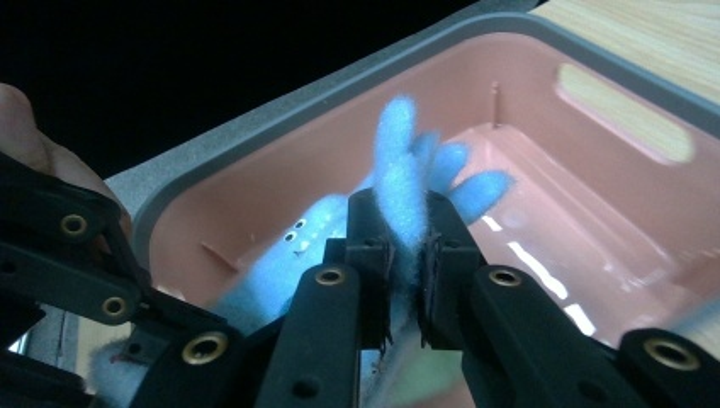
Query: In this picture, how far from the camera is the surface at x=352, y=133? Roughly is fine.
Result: 25 cm, roughly.
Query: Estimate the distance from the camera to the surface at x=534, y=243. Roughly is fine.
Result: About 23 cm.
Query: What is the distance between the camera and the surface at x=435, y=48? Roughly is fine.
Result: Somewhere near 24 cm.
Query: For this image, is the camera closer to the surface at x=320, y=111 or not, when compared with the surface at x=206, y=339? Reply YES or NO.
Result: NO
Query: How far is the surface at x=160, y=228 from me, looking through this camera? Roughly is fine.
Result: The depth is 22 cm.
